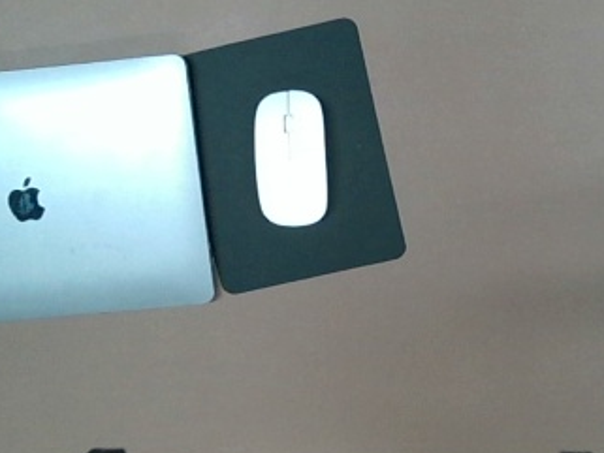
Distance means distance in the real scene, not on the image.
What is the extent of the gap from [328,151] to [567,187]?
0.677ft

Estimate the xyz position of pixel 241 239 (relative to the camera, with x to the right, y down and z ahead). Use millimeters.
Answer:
(-50, 11, 636)

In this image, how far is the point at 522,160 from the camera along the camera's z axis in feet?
1.979

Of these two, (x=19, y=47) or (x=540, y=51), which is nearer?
(x=540, y=51)

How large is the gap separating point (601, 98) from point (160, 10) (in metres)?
0.376

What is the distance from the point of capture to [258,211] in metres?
0.630

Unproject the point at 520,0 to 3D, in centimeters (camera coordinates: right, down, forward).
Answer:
(18.1, -18.8, 58.5)

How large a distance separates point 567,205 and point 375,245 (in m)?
0.168

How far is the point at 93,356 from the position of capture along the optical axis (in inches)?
26.37

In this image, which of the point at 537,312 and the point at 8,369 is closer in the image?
the point at 537,312

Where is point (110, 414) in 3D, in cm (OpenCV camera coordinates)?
(-16.9, 16.8, 67.6)

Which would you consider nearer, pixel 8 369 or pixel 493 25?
pixel 493 25

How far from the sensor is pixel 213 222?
636 mm

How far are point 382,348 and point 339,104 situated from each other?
0.216m

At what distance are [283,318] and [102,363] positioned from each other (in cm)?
16.6

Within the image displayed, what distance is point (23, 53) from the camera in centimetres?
63.9

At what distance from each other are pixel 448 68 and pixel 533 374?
278mm

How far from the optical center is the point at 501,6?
58.8 cm

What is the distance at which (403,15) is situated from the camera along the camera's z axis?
1.962ft

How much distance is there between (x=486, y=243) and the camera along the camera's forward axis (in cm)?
61.6

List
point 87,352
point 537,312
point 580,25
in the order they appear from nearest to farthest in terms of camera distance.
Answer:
1. point 580,25
2. point 537,312
3. point 87,352

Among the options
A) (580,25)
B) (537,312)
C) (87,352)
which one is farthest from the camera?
(87,352)

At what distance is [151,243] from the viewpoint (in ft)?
2.093
